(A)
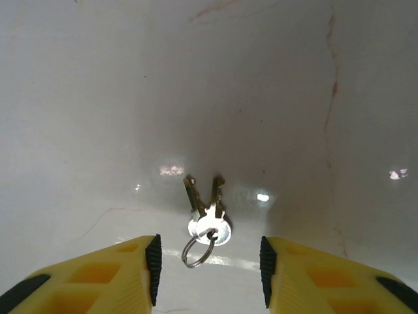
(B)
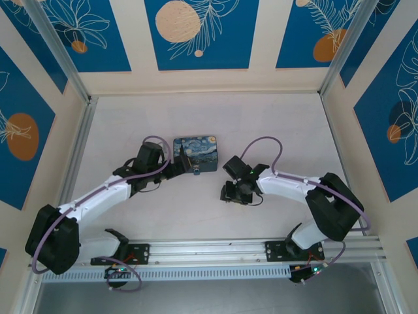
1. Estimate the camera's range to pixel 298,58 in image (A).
2.9 inches
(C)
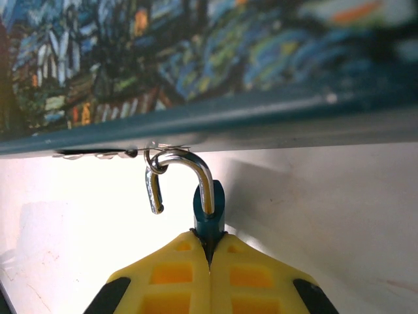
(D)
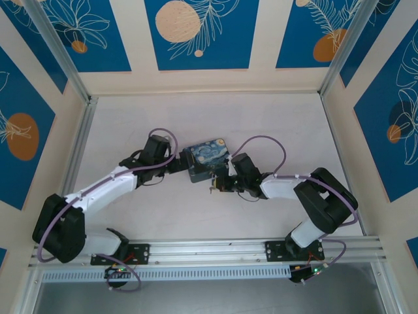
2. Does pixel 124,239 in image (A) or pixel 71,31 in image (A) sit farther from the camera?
Pixel 124,239 in image (A)
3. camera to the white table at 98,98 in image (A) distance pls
3.9 inches
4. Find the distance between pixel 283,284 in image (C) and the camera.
2.4 inches
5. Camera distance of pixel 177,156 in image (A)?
3.9 inches
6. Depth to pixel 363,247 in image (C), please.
3.2 inches
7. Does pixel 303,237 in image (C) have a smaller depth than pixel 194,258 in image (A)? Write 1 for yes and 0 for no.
1
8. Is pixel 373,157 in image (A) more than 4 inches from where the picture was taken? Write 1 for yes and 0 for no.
0
